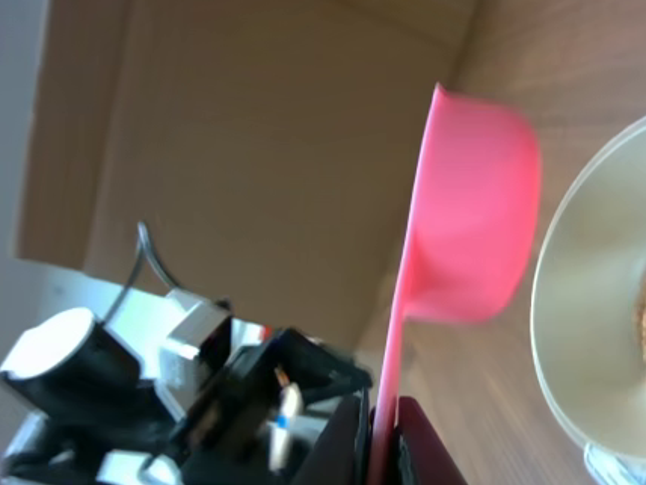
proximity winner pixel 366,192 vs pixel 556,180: Pixel 556,180
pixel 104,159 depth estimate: 99cm
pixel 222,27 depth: 92cm
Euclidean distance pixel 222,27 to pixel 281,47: 11cm
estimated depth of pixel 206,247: 104cm
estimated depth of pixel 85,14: 93cm
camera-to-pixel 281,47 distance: 93cm
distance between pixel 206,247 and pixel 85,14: 47cm
